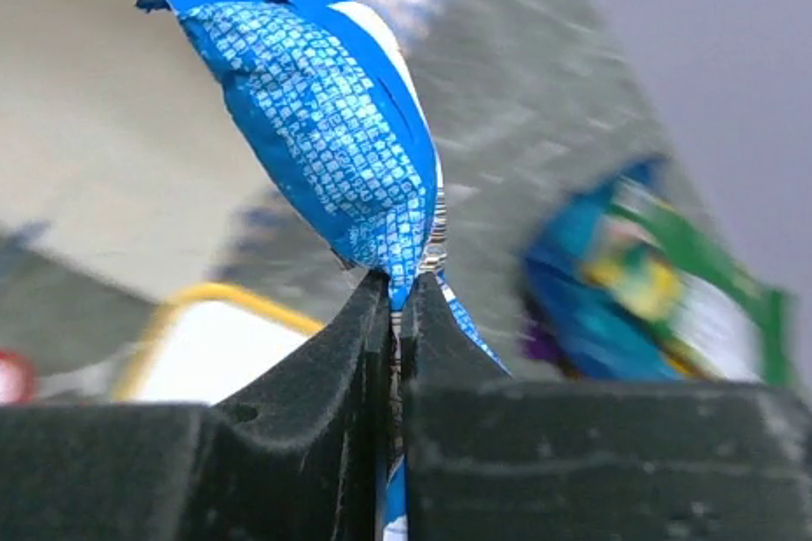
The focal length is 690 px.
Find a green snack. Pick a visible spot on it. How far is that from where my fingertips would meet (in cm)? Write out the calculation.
Where the fingertips would meet: pixel (415, 278), depth ~ 14.9 cm
Green snack: pixel (718, 323), depth ~ 46.0 cm
Ahead = object depth - fingertip depth = 46.0 - 14.9 = 31.1 cm
Right of the fingertips ~ 19.7 cm
Down from the fingertips ~ 6.6 cm
Total distance = sqrt(ahead**2 + right**2 + down**2) = sqrt(31.1**2 + 19.7**2 + 6.6**2) = 37.4 cm
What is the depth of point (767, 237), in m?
0.675
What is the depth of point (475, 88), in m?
0.585
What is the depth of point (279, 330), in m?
0.281
